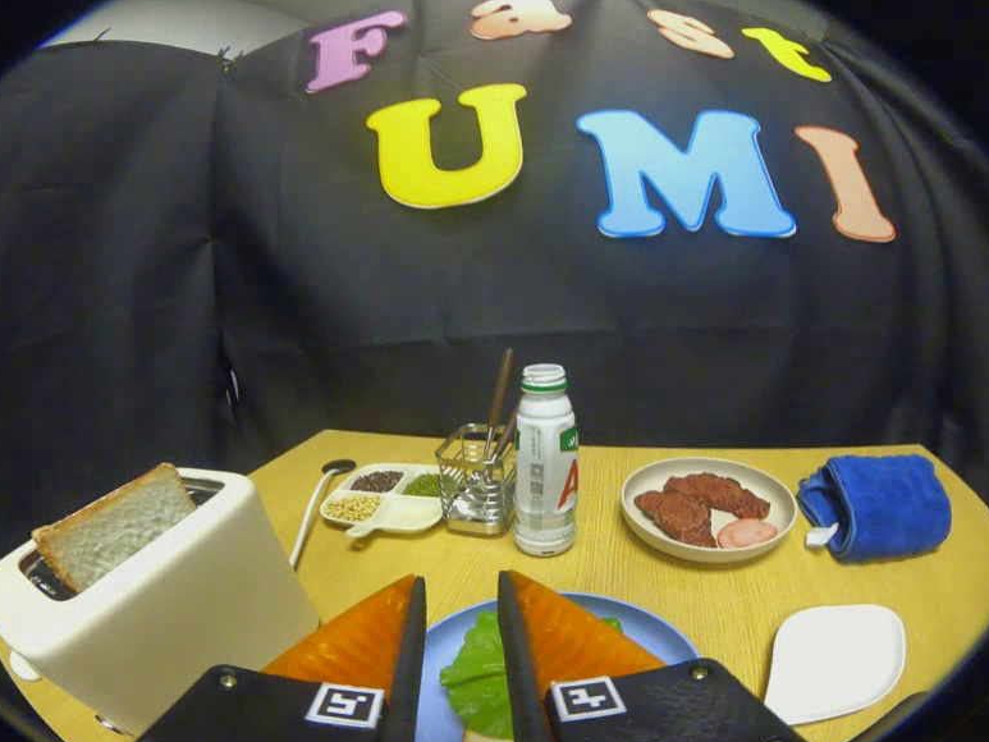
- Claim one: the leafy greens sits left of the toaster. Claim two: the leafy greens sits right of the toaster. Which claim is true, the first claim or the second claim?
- the second claim
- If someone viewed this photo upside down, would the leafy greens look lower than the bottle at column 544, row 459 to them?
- no
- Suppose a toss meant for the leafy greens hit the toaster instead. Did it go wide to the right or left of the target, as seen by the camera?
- left
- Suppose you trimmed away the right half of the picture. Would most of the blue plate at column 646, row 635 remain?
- no
